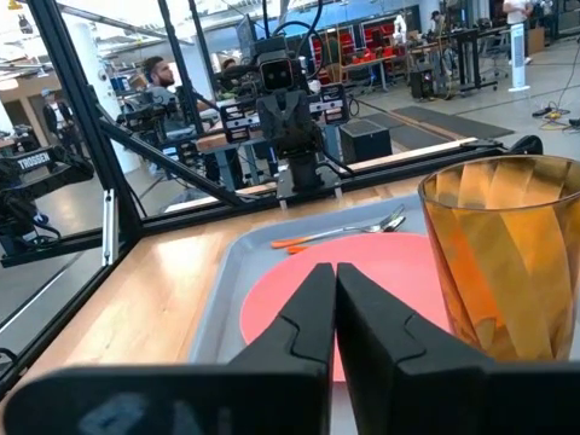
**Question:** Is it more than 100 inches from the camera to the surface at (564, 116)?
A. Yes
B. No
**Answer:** A.

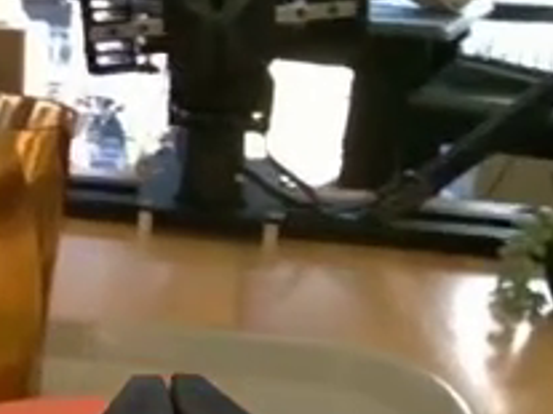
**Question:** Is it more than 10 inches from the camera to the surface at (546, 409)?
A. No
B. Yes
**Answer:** B.

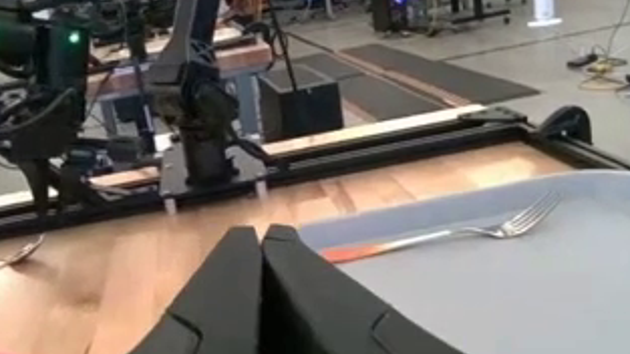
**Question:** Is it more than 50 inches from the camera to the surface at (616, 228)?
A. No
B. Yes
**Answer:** A.

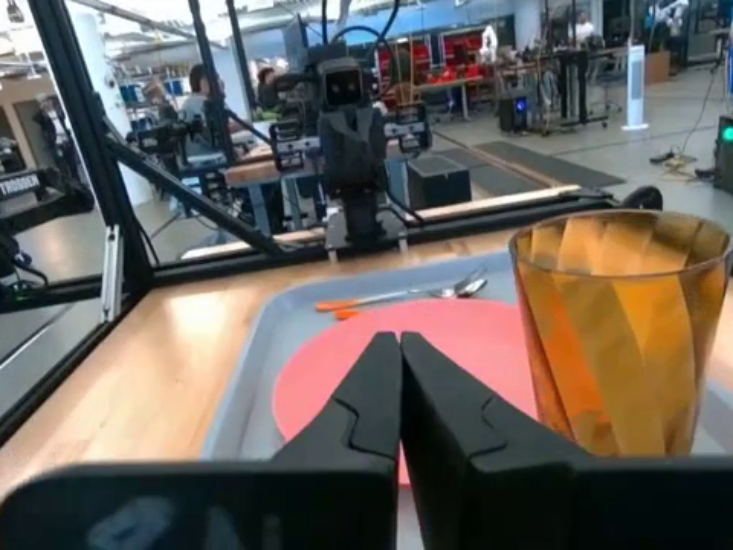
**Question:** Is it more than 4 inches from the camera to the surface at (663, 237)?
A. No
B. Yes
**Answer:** B.

